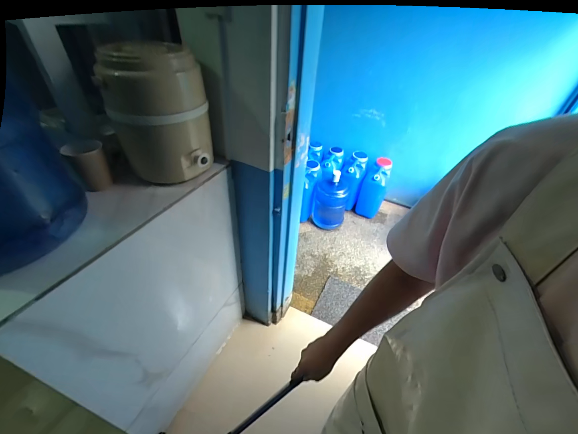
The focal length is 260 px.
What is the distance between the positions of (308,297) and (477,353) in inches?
58.92

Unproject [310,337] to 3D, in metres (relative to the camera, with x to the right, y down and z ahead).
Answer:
(0.105, 0.602, 1.292)

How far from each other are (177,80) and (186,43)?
154mm

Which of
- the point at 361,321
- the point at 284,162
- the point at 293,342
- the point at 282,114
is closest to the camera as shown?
the point at 361,321

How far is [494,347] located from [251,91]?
22.86 inches

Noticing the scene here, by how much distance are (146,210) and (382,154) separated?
224.0 centimetres

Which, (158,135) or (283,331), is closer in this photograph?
(158,135)

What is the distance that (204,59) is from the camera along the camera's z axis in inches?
24.80

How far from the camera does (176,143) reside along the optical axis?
59.7cm

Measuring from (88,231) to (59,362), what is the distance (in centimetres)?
24.8

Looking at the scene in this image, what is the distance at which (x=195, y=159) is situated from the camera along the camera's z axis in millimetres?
655

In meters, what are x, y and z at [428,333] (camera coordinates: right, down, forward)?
(0.144, 0.120, 0.267)

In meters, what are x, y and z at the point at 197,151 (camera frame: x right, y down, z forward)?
(-0.228, -0.163, 0.645)

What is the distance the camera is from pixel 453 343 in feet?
0.739

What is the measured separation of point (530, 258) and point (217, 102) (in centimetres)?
72.6

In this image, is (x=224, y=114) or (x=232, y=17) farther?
(x=224, y=114)

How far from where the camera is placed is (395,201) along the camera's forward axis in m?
2.418

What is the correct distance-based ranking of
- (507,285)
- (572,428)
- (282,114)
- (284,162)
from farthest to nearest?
(284,162)
(282,114)
(507,285)
(572,428)

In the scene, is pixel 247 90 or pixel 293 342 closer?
pixel 247 90

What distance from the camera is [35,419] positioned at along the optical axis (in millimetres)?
1323

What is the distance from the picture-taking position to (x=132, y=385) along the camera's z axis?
716 mm

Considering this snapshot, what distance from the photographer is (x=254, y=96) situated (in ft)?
1.927

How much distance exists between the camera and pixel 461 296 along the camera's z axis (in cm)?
23.0
